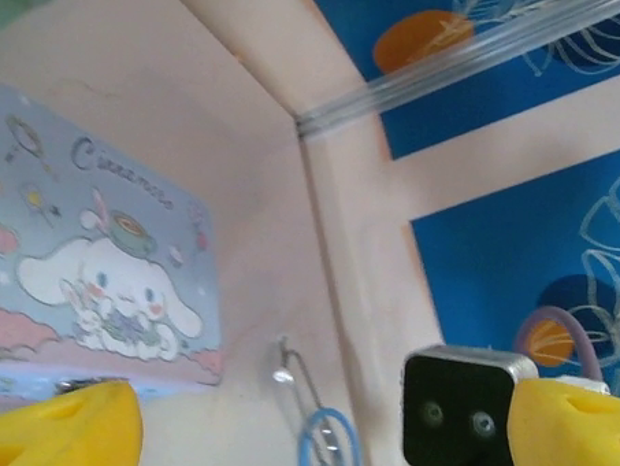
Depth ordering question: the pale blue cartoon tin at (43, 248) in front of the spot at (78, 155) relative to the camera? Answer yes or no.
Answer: Yes
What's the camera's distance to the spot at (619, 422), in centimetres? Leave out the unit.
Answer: 7.4
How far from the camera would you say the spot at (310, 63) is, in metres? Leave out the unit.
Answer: 0.837
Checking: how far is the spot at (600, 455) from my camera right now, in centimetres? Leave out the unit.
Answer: 6.7
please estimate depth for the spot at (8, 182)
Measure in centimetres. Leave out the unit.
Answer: 23.3
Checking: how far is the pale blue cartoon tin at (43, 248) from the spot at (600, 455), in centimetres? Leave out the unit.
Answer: 23.3
